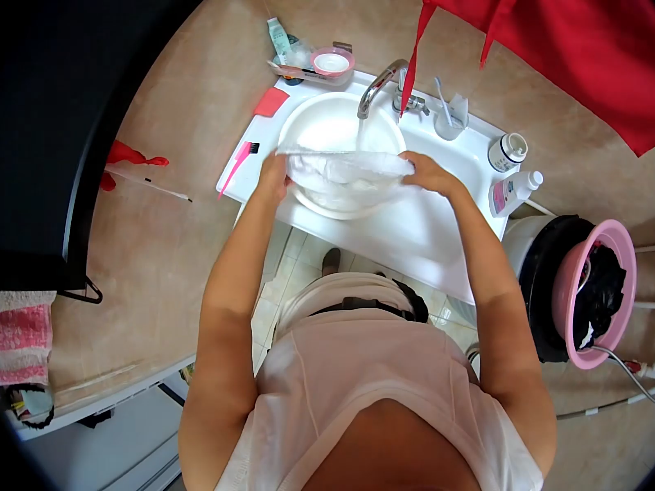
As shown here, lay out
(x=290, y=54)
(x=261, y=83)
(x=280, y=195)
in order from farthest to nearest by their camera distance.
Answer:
(x=261, y=83)
(x=290, y=54)
(x=280, y=195)

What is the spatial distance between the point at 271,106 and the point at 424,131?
0.468 m

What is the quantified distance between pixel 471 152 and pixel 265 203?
579mm

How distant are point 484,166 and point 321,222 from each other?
1.601ft

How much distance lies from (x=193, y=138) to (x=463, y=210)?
0.605 metres

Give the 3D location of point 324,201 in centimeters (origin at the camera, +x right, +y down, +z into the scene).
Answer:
(-0.8, -12.0, 68.2)

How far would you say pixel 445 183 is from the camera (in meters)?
0.413

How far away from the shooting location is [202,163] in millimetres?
590

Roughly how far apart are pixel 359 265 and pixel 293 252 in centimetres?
37.6

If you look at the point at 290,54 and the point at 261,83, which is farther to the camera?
the point at 261,83

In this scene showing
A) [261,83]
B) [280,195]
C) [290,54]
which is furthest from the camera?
[261,83]

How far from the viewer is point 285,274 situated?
141.3cm

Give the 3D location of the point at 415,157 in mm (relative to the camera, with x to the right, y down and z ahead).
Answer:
(177, -178, 469)

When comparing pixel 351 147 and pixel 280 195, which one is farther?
pixel 351 147

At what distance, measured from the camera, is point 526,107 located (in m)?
0.409

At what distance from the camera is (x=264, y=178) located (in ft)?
1.429

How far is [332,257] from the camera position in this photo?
1353mm

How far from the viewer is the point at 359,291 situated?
1.382 feet

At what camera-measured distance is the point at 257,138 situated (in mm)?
684

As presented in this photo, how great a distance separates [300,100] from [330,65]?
164 mm

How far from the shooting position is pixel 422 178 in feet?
1.477

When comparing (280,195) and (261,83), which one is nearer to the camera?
(280,195)

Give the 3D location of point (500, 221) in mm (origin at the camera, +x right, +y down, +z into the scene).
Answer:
(478, -62, 579)
